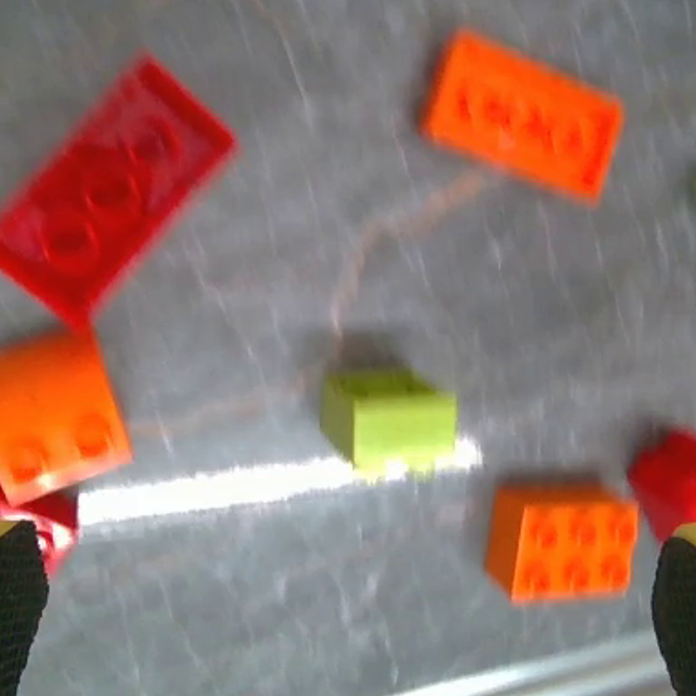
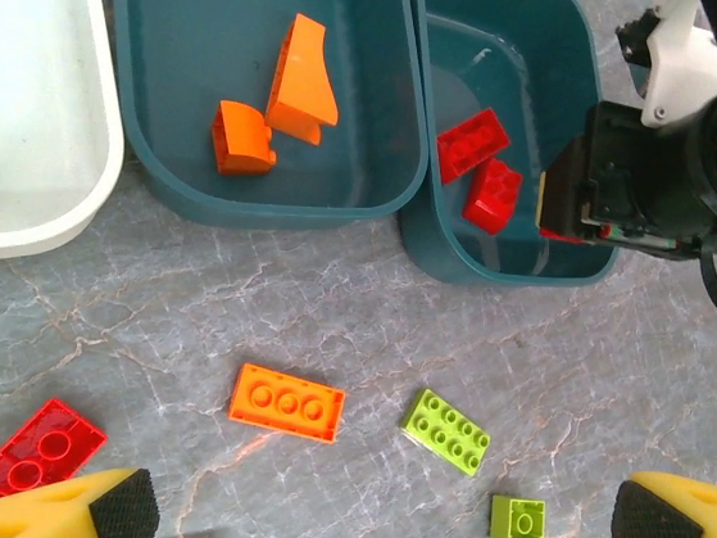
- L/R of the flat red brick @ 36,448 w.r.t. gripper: Left
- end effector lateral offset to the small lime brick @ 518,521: Right 0.092 metres
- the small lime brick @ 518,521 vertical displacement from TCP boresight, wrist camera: Down 0.209 metres
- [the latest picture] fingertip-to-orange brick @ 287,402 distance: 0.211 metres
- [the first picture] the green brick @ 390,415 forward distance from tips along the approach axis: 0.098 metres
